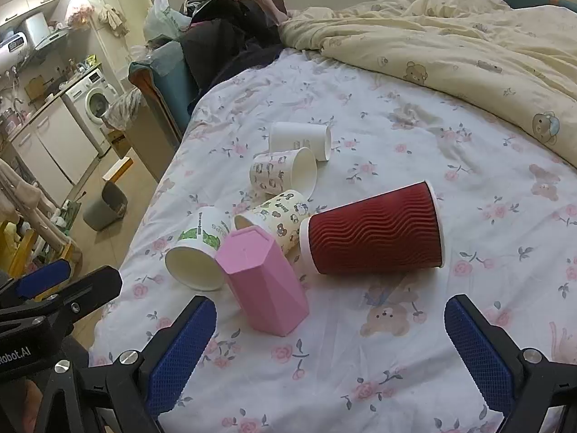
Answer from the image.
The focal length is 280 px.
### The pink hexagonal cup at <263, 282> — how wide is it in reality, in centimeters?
5.5

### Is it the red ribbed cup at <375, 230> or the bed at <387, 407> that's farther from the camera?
red ribbed cup

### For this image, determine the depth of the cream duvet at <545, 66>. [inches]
16.0

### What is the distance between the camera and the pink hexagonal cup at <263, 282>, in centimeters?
21.0

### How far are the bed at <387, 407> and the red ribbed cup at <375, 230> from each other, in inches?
6.0

